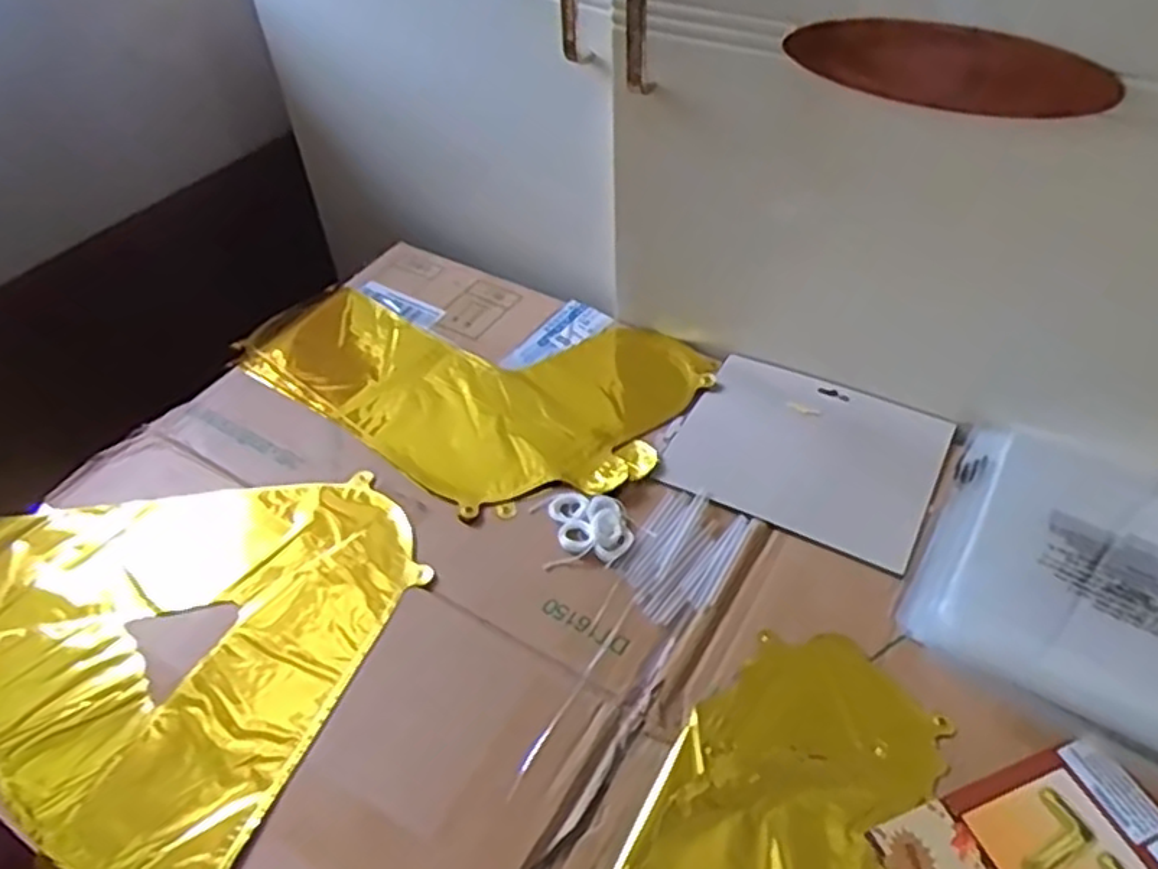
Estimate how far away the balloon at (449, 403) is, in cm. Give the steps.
Endpoints: (238, 346), (686, 410)
True size ≈ 40.6 cm
Apparent size = √((686 − 238)² + (410 − 346)²) = 453 px
Focal length ≈ 840 px
Depth = focal length × true size / apparent size = 840 × 40.6 / 453 = 75.3 cm
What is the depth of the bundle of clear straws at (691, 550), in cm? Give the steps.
Endpoints: (708, 500), (640, 609)
True size ≈ 9.1 cm
Apparent size = √((708 − 640)² + (609 − 500)²) = 128 px
Depth = focal length × true size / apparent size = 840 × 9.1 / 128 = 59.7 cm
